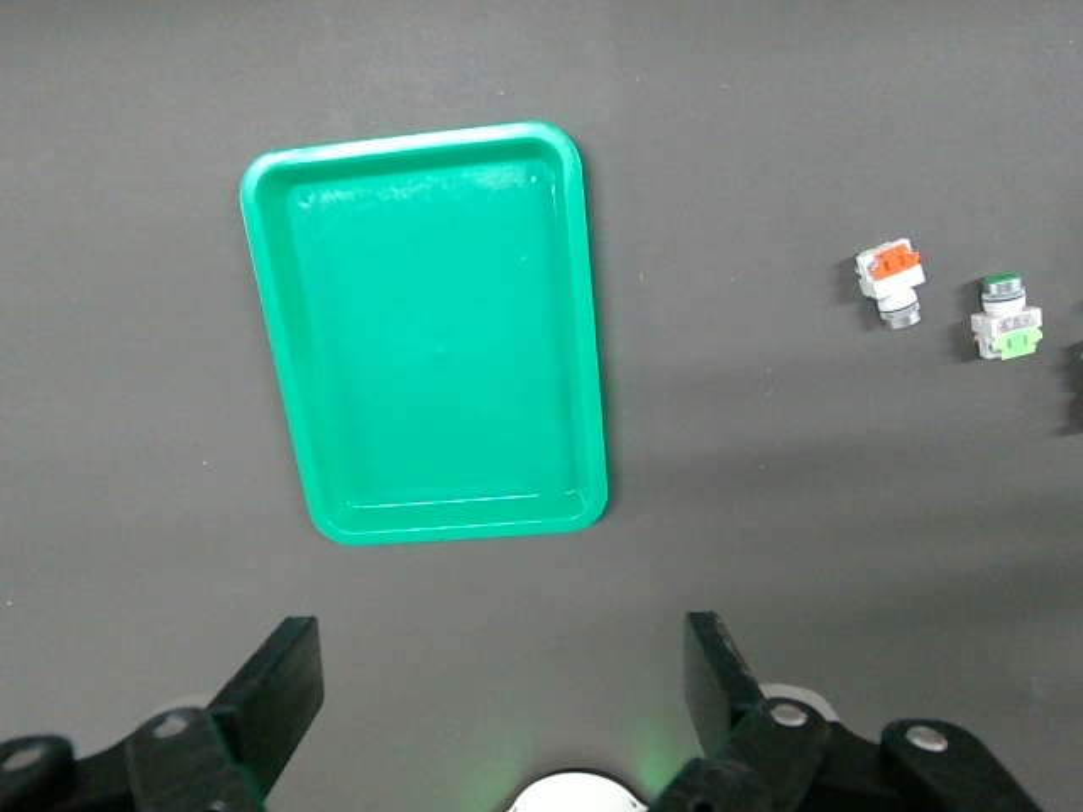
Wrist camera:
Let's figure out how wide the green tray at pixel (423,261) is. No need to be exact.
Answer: Something like 10 inches.
